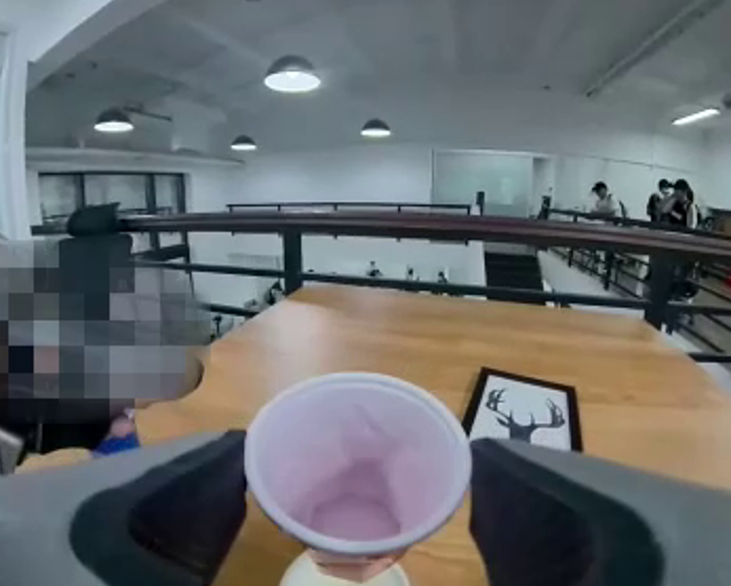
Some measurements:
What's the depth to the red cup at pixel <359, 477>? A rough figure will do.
4in.
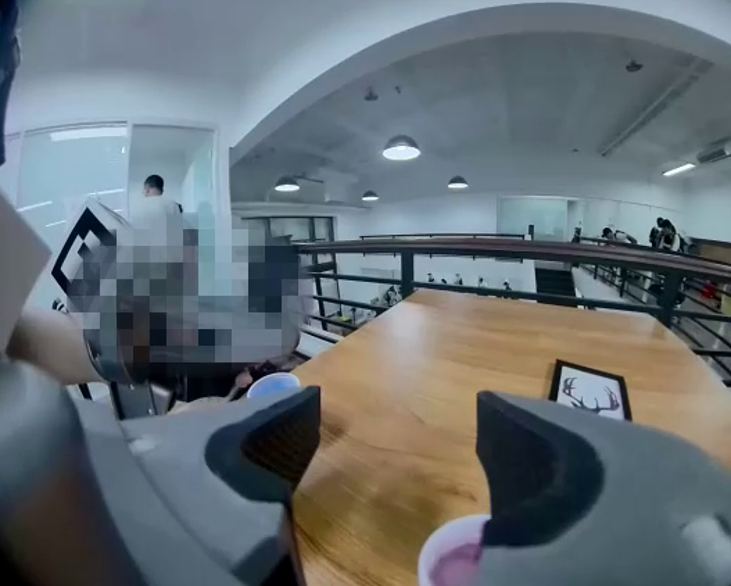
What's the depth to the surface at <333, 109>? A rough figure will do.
116in.
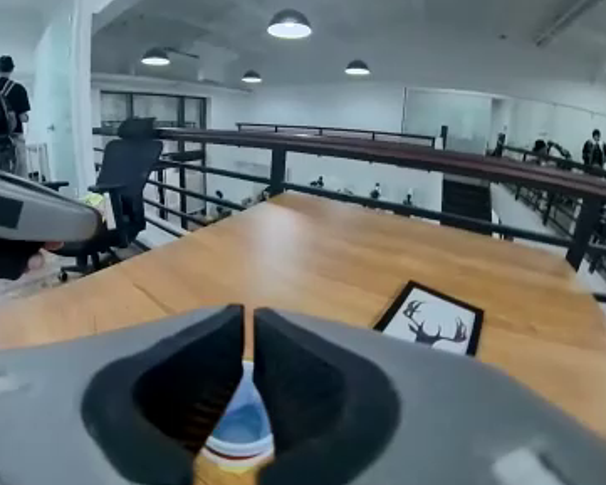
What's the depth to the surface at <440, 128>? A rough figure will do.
204in.
